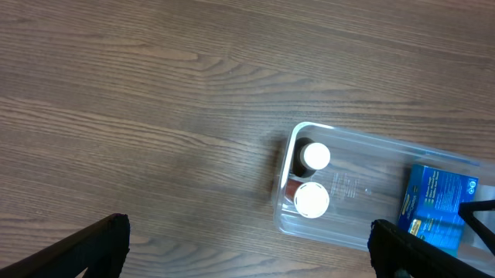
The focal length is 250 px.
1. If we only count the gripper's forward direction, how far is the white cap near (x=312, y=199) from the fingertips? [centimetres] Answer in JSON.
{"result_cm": 12.0}
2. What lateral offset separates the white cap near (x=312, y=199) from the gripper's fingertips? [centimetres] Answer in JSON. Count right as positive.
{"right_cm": 6.1}
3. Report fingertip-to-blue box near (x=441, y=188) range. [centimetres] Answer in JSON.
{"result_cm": 37.9}
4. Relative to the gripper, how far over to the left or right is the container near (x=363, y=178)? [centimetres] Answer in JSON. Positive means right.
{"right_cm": 18.1}
